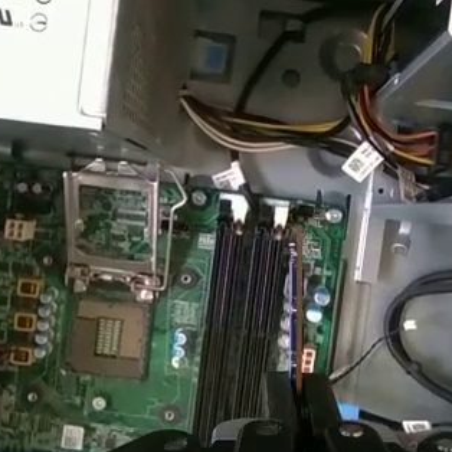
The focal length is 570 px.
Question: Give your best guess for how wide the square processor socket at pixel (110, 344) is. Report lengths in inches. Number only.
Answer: 1.6

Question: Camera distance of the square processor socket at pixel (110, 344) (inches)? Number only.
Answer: 12.0

